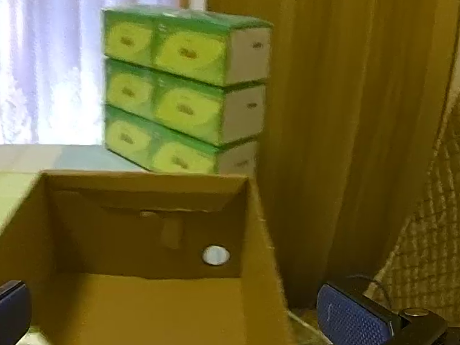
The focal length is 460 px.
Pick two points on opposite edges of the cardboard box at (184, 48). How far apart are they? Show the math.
Physical span ≈ 8.8 cm
Edge pixels: (181, 75), (190, 9)
Apparent span = √((190 - 181)² + (75 - 9)²) = 67 px
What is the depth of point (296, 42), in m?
0.714
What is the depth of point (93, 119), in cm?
162.6
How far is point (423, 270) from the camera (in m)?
0.705
